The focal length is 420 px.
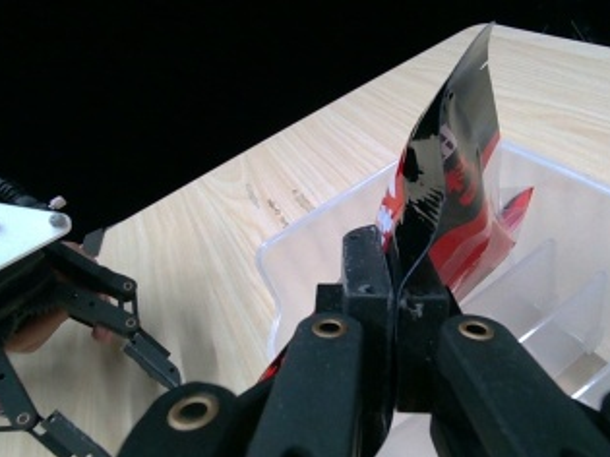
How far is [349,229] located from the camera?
0.210m

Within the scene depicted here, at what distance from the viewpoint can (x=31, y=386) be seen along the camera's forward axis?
1.082 ft

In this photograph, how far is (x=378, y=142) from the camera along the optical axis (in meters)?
0.392

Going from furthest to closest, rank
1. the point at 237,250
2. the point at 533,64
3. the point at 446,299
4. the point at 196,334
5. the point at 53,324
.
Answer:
the point at 533,64 > the point at 237,250 > the point at 196,334 > the point at 53,324 > the point at 446,299

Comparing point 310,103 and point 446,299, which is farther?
point 310,103

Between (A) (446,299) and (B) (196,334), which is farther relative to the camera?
(B) (196,334)

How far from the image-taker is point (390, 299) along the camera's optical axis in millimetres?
76

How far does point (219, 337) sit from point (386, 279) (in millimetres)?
234

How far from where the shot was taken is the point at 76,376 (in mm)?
319

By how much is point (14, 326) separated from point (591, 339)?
28.9 centimetres

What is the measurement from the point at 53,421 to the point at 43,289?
6.8 centimetres

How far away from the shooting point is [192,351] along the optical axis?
0.294m

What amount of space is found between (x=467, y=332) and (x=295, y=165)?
0.357 meters

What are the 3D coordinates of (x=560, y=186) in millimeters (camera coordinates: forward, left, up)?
(165, -105, 17)

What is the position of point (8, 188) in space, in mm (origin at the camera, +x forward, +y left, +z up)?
(208, 139, 19)

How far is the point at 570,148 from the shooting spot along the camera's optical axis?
0.977 ft

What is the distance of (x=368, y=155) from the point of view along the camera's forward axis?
1.254 feet
